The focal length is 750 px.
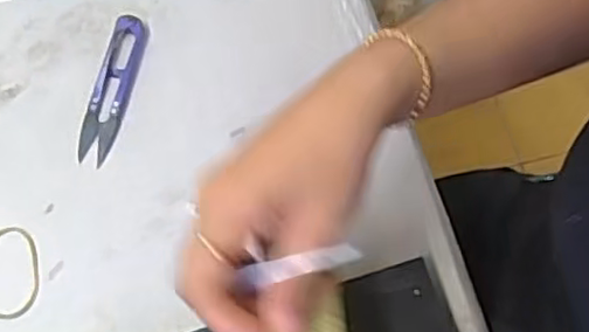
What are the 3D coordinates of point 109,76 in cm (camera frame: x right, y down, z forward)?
(-12.0, -5.8, 49.2)

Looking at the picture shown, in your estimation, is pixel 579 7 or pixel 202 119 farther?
pixel 202 119

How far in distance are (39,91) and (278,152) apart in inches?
9.39

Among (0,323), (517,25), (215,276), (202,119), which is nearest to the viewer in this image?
(215,276)

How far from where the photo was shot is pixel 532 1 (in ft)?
1.284

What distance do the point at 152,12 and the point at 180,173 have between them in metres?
0.117

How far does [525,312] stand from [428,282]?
0.073m

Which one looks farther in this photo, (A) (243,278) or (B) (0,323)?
(B) (0,323)

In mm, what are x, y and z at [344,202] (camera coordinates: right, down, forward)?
(21, 16, 322)

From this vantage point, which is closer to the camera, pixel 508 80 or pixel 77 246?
pixel 508 80

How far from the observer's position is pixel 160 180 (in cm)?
46.9

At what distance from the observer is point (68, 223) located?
1.515 ft

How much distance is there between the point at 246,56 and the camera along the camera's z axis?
504mm

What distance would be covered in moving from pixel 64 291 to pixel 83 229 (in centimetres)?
3.9

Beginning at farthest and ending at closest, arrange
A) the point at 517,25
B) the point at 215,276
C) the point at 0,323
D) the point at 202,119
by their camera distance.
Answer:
1. the point at 202,119
2. the point at 0,323
3. the point at 517,25
4. the point at 215,276

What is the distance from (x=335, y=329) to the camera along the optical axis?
1.136 feet

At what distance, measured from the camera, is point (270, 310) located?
12.78 inches

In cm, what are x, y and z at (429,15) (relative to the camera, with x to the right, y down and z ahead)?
(6.8, -7.5, 38.2)

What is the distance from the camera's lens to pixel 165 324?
1.432 feet

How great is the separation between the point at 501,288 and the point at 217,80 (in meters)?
0.232

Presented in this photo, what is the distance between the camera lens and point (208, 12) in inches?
20.20

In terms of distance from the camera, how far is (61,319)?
43.9cm

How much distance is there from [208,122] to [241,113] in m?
0.022
